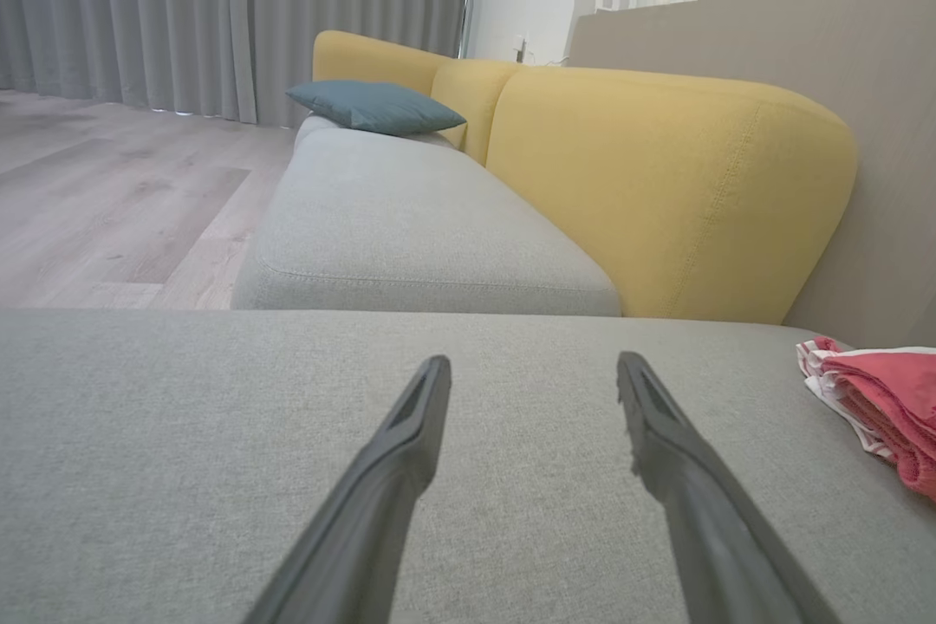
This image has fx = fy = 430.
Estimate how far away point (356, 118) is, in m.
1.381
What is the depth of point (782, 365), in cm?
46.7
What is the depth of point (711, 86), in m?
0.666
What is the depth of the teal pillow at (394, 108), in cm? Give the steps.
Physical size ~ 64.3 cm
Edges: (289, 95), (463, 118)
Size in pixels = sqrt((463 - 289)**2 + (118 - 95)**2) = 176 px
Depth = focal length * physical size / size in pixels = 430 * 64.3 / 176 = 157.1 cm
